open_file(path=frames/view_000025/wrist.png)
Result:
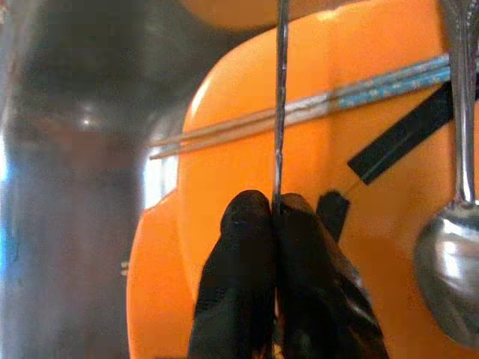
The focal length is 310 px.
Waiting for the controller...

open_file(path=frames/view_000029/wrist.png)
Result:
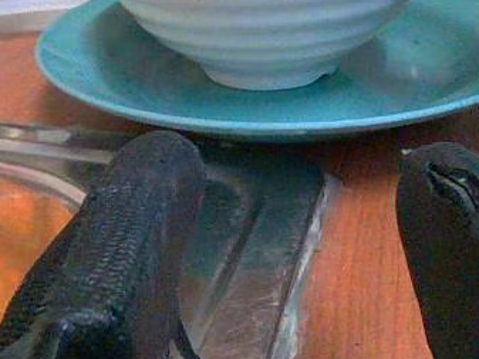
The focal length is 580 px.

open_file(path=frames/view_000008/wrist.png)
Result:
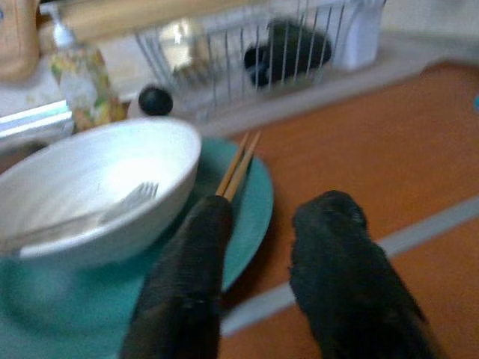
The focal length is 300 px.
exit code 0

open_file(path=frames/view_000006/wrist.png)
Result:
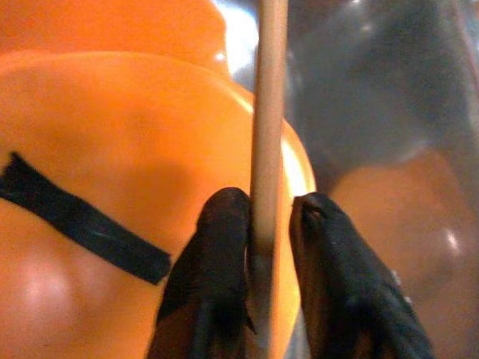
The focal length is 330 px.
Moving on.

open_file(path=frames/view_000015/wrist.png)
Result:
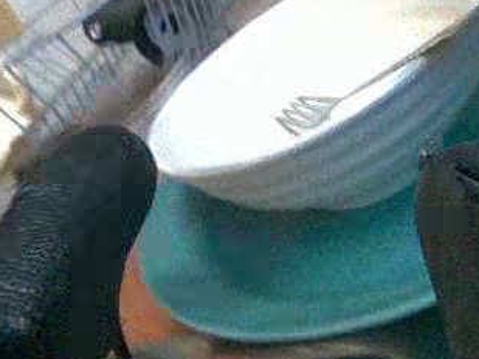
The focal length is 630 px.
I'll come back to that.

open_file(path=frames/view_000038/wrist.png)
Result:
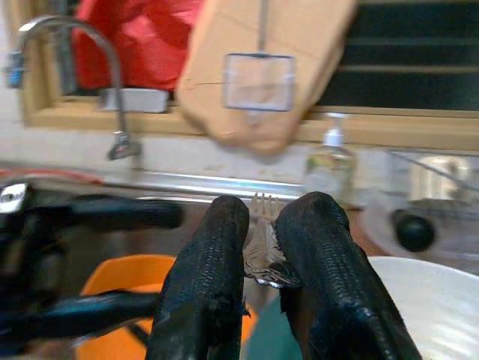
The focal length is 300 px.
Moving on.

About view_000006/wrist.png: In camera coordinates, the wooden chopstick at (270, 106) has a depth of 0.08 m.
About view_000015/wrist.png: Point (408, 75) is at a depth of 0.18 m.
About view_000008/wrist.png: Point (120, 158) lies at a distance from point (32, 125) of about 0.41 m.
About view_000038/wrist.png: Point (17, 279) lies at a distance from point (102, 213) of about 0.05 m.
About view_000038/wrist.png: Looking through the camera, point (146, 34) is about 0.66 m away.
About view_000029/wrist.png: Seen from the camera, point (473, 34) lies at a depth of 0.27 m.
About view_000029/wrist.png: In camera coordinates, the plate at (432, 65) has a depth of 0.27 m.
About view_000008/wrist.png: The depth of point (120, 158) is 0.28 m.
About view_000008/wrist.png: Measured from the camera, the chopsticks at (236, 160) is 0.25 m away.
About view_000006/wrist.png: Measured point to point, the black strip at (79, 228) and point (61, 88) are 0.06 m apart.
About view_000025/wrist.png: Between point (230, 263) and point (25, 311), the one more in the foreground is point (230, 263).
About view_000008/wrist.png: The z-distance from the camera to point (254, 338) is 0.16 m.
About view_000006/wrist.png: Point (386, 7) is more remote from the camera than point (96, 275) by 0.09 m.
